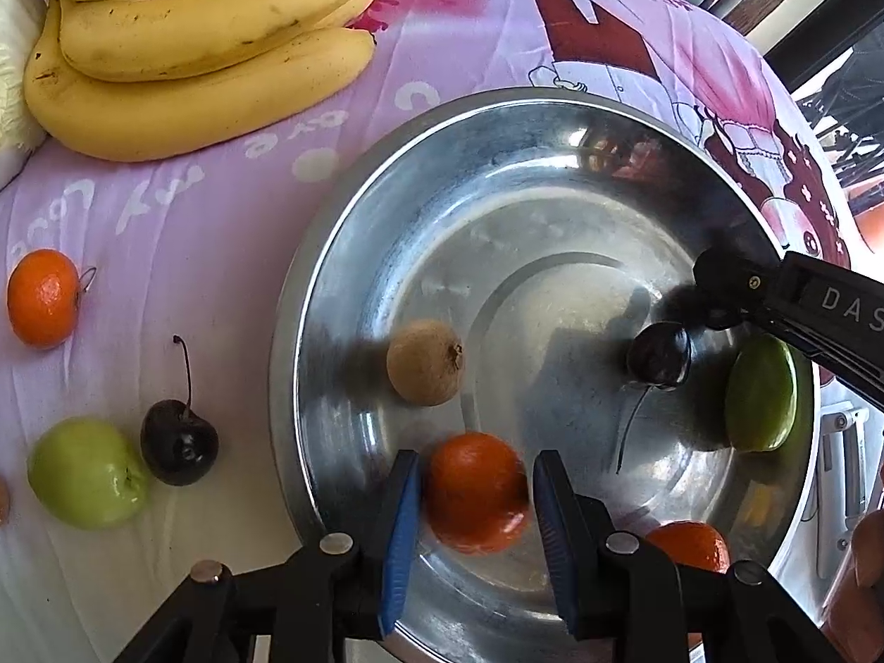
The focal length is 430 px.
Could you estimate how far the steel bowl is from the camera? Roughly is fine.
Answer:
13 cm
Which one is closer up, the brown kiwi-like fruit located at (x=425, y=362) or the dark cherry?
Answer:
The brown kiwi-like fruit
Say the depth of the orange mandarin. Roughly is fine.
Answer:
11 cm
Length of the straight line joining the green fruit located at (x=761, y=394) and the orange mandarin located at (x=472, y=491)? Roughly is fine.
Answer:
14 cm
What depth does the camera see the green fruit located at (x=761, y=394) at? Roughly is fine.
Answer:
16 cm
